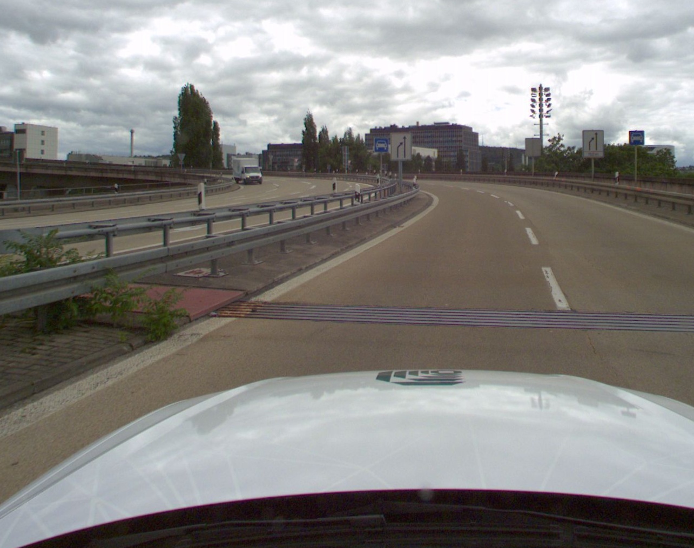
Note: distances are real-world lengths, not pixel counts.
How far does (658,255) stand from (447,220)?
28.3ft

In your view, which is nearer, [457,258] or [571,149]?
[457,258]

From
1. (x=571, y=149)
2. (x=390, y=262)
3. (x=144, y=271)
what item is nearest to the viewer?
(x=144, y=271)

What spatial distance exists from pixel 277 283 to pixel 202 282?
1.07 metres

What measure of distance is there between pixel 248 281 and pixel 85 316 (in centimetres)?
242

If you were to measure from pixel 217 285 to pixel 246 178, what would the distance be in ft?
184

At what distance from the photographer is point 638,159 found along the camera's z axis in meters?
57.4

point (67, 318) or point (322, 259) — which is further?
point (322, 259)

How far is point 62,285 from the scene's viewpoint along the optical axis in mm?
5335

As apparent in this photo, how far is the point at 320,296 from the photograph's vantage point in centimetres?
718

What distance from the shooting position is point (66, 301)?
552cm

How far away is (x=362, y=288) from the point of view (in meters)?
7.56

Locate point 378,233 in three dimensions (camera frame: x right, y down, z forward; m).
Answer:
(0.89, -1.09, 14.21)

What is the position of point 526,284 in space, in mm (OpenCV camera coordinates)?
(2599, 159, 7440)

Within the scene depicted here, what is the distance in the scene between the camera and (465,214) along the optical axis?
65.4ft

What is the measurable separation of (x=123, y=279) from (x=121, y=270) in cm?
19

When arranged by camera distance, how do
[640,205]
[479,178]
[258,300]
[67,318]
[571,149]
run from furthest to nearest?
[571,149] → [479,178] → [640,205] → [258,300] → [67,318]

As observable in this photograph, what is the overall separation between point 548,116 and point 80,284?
74671 millimetres

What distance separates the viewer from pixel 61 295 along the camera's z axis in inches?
208

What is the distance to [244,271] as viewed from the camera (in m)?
8.71

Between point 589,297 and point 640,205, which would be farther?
point 640,205

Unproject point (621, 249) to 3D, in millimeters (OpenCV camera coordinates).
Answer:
(5634, -457, 10227)

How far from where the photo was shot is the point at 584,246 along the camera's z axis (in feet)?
35.2
